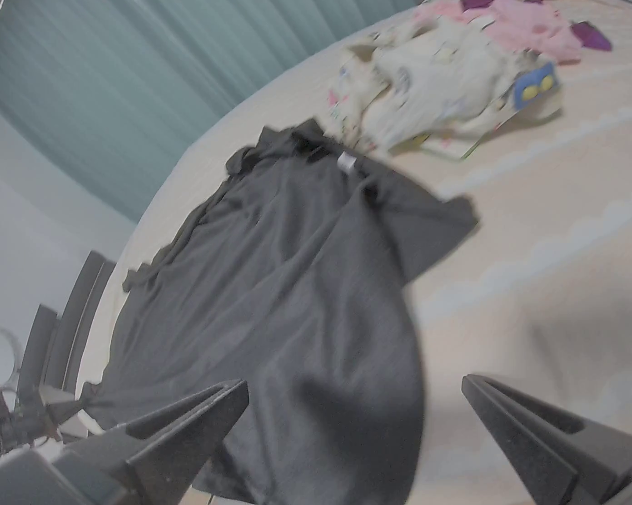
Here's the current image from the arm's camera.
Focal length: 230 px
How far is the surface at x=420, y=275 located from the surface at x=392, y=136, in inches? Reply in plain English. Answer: A string stretched from the surface at x=420, y=275 to the surface at x=392, y=136 would measure 4.7 inches.
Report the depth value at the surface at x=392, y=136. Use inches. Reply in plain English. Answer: Seen from the camera, the surface at x=392, y=136 lies at a depth of 6.8 inches.
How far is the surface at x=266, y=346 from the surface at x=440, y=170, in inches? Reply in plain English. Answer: From the surface at x=266, y=346 to the surface at x=440, y=170 it is 7.1 inches.
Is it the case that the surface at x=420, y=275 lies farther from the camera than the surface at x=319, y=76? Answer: no
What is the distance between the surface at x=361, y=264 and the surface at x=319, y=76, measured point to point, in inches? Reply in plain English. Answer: From the surface at x=361, y=264 to the surface at x=319, y=76 it is 24.0 inches.
